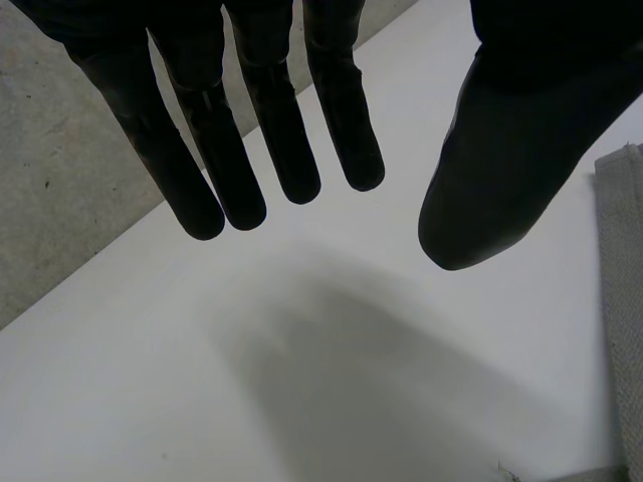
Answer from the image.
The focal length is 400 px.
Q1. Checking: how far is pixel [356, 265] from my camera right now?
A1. 27.3 cm

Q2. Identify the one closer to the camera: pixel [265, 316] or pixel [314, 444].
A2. pixel [314, 444]

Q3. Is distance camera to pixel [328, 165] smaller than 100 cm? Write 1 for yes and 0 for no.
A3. 1

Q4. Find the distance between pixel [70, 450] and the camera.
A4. 25.5 cm

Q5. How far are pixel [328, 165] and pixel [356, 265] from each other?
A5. 15.3 cm

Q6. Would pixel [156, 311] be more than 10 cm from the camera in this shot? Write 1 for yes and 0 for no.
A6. 1

